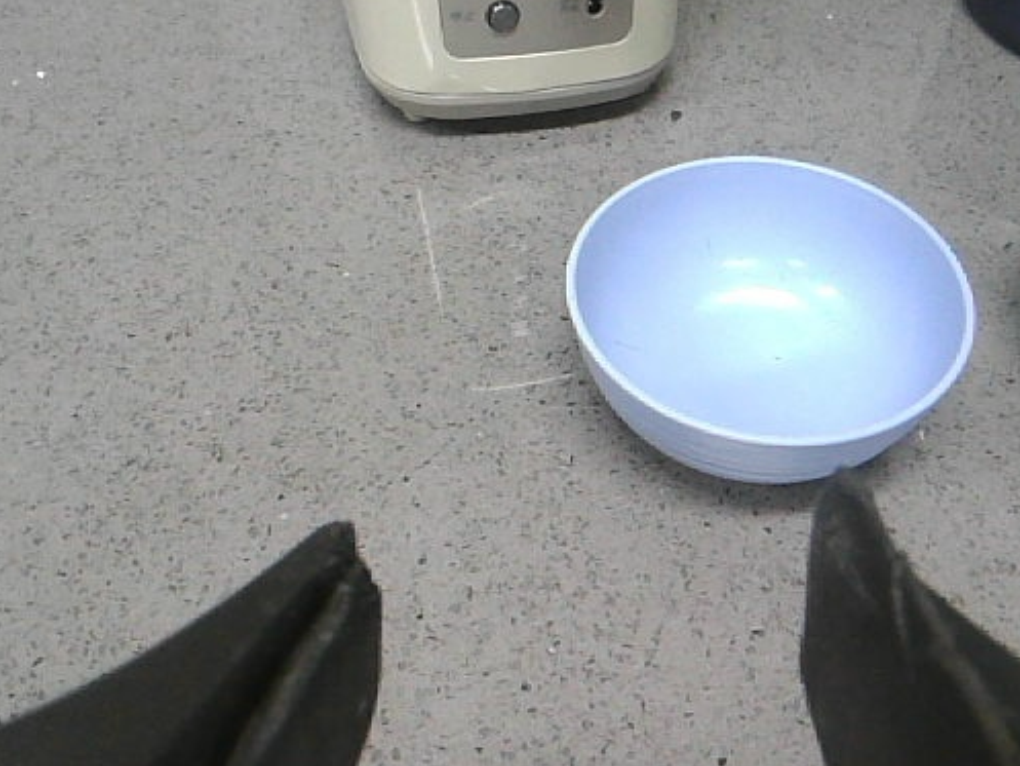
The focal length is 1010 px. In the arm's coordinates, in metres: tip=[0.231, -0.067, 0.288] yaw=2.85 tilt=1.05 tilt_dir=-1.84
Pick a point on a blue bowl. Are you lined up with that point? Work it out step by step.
Blue bowl: pixel (770, 315)
Spot straight below the gripper: below the picture
Gap right in the picture: about 0.060 m
Gap up in the picture: about 0.218 m
Picture right, in the arm's axes = (cos(yaw), sin(yaw)) = (cos(2.85), sin(2.85)) = (-0.958, 0.287)
Picture up, in the arm's axes = (-sin(yaw), cos(yaw)) = (-0.287, -0.958)
Move = gap right * picture right + gap up * picture up = 0.060 * (-0.958, 0.287) + 0.218 * (-0.287, -0.958) = (-0.120, -0.192) m
New position = tip + move = (0.231, -0.067) + (-0.120, -0.192) = (0.111, -0.259) m
Length of the move = sqrt((-0.120)^2 + (-0.192)^2) = 0.226 m
Lined up (within 0.02 m)? 0.226 >= 0.02, so no
